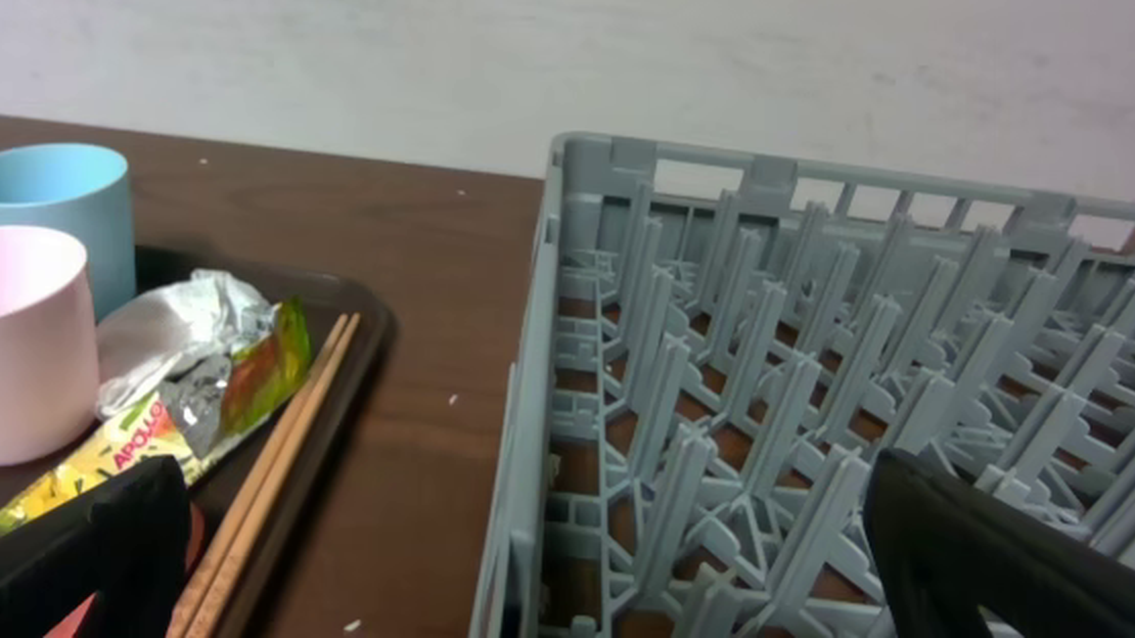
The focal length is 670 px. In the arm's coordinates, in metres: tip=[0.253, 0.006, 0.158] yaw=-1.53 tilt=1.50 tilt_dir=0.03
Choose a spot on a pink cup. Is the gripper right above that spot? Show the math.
Pink cup: at (1, 330)
Going straight down, the gripper lands: below the image
Error right in the image ≈ -0.187 m
Error up in the image ≈ 0.129 m
Image right, in the arm's axes = (cos(yaw), sin(yaw)) = (cos(-1.53), sin(-1.53)) = (0.041, -0.999)
Image up, in the arm's axes = (-sin(yaw), cos(yaw)) = (0.999, 0.041)
Move = error right × image right + error up × image up = -0.187 × (0.041, -0.999) + 0.129 × (0.999, 0.041) = (0.121, 0.192) m
Goal = tip + move = (0.253, 0.006) + (0.121, 0.192) = (0.374, 0.198) m
Distance to move = √(0.121² + 0.192²) = 0.227 m
Lined up (within 0.02 m)? 0.227 ≥ 0.02, so no
